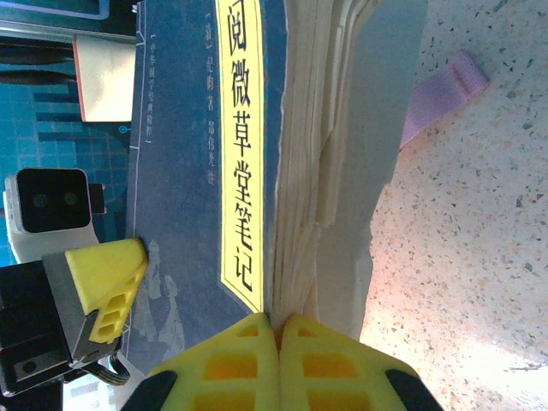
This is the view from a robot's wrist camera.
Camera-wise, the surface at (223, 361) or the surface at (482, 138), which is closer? The surface at (223, 361).
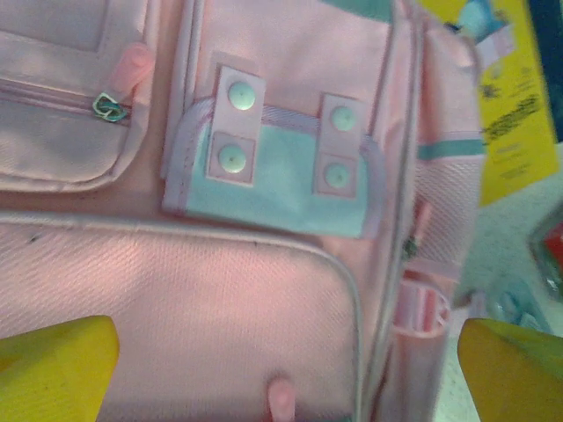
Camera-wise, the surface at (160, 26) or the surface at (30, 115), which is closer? The surface at (30, 115).
